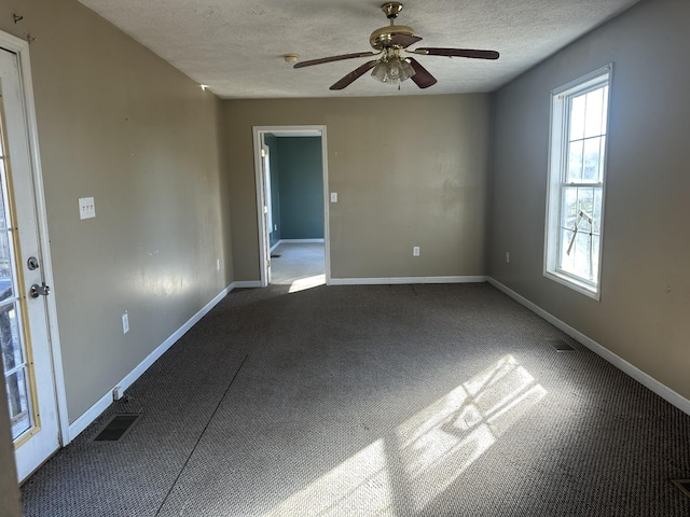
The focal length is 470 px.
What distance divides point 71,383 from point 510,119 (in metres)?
4.71

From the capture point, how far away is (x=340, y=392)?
2912 millimetres

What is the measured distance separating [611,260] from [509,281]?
2021 mm

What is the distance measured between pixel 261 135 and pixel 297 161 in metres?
4.40

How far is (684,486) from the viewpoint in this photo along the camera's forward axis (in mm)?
1938

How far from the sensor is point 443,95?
18.5 feet

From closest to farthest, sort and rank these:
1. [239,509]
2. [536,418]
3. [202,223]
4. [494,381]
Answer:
[239,509], [536,418], [494,381], [202,223]

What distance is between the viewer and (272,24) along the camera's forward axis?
3.04m

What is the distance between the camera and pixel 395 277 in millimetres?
5996

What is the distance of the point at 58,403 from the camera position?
91.7 inches

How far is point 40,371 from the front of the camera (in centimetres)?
221

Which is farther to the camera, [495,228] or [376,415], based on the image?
[495,228]

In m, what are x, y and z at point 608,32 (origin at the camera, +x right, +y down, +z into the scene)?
(1.79, -1.53, 3.16)

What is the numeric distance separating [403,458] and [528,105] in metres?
3.71

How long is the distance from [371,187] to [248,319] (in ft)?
7.66

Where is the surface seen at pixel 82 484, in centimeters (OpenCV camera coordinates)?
(-116, 100, 205)

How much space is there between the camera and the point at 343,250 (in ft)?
19.5

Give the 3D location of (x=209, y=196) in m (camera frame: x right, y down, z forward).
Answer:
(-1.45, -0.66, 4.99)

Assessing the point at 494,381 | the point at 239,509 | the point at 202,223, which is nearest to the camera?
the point at 239,509

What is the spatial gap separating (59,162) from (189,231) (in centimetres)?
193

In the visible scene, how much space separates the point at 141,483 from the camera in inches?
81.1

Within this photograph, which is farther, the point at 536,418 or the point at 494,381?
the point at 494,381

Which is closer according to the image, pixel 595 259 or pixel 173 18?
pixel 173 18
